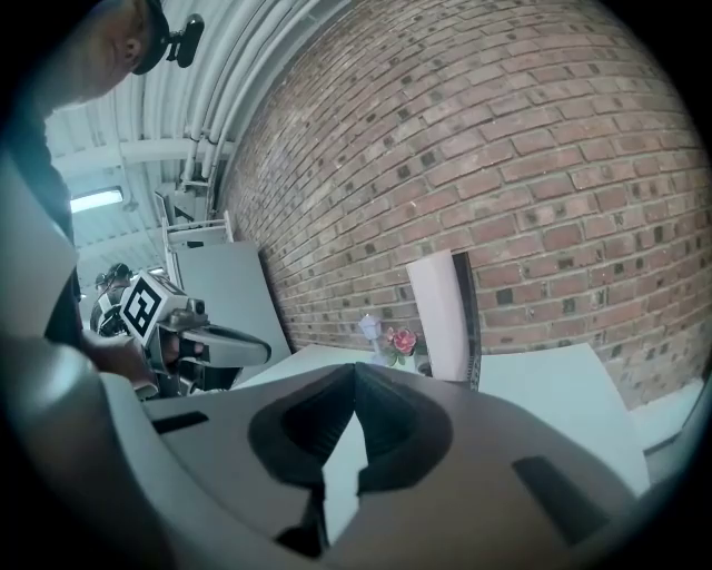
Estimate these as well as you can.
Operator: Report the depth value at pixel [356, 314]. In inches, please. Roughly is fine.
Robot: Around 27 inches.
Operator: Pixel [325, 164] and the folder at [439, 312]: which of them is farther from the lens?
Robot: Looks like pixel [325, 164].
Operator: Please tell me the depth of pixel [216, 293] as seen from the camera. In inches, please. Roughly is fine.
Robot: About 31 inches.
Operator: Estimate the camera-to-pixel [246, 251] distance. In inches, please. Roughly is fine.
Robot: That's 38 inches.
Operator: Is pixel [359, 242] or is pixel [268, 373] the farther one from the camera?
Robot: Probably pixel [268, 373].
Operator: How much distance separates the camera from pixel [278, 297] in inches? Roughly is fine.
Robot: Close to 44 inches.
